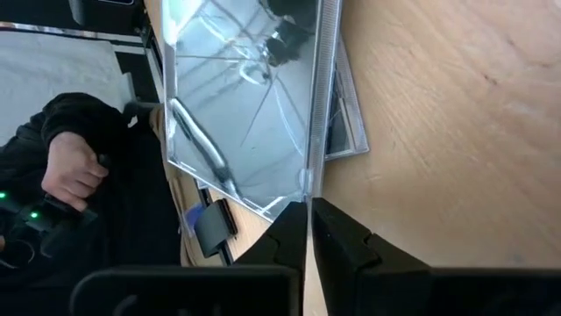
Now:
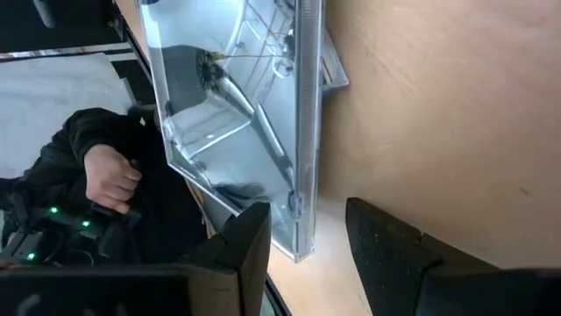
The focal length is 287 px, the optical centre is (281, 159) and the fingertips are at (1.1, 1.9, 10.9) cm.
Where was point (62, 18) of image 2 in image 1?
[90, 14]
